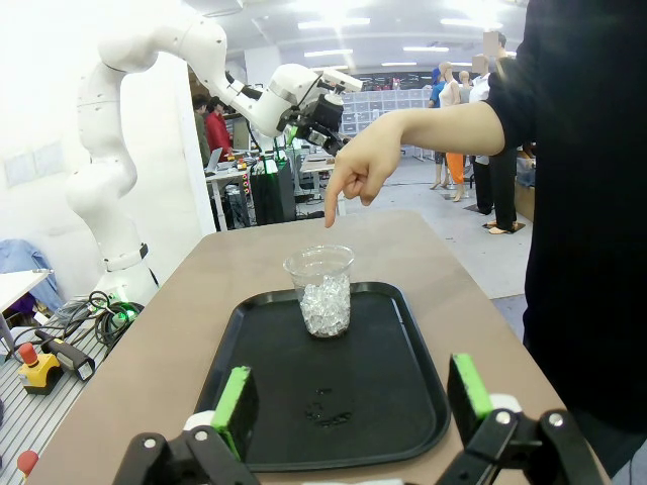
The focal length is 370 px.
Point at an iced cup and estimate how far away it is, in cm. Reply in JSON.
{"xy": [310, 277], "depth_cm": 41.6}
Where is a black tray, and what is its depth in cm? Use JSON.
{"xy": [354, 399], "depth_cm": 35.3}
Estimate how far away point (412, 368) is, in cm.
38.3
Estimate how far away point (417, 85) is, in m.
5.255
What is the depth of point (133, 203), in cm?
182.6
